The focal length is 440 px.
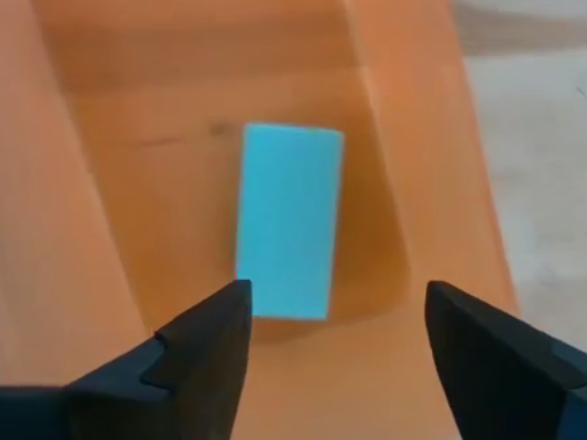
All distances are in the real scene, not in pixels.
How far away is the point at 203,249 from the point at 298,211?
5.3 centimetres

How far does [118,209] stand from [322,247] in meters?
0.08

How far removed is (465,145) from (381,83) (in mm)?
40

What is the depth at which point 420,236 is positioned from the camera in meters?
0.17

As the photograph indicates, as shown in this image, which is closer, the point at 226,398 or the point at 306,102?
the point at 226,398

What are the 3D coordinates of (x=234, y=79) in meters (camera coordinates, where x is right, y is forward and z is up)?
(-0.022, 0.163, 0.052)

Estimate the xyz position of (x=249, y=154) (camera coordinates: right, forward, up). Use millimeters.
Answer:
(-13, 135, 20)

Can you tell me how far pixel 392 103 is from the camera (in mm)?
163

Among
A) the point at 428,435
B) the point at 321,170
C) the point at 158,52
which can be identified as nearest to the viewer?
the point at 321,170

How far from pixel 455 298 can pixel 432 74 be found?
100mm

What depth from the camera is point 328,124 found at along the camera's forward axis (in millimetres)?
165

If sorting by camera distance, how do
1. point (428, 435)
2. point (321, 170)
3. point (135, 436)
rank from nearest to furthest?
point (135, 436) < point (321, 170) < point (428, 435)

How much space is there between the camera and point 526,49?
161 mm

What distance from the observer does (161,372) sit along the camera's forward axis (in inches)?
2.45

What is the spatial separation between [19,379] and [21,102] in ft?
0.36

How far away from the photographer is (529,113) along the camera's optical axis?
0.538ft

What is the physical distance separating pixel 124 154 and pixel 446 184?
123 millimetres

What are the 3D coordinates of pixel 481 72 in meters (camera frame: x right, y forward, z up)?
(0.070, 0.162, 0.055)

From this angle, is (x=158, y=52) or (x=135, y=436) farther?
(x=158, y=52)

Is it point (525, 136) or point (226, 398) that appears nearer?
point (226, 398)

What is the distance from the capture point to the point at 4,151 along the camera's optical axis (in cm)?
16.5

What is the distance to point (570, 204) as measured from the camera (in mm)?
169

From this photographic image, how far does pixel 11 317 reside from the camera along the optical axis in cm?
17.6
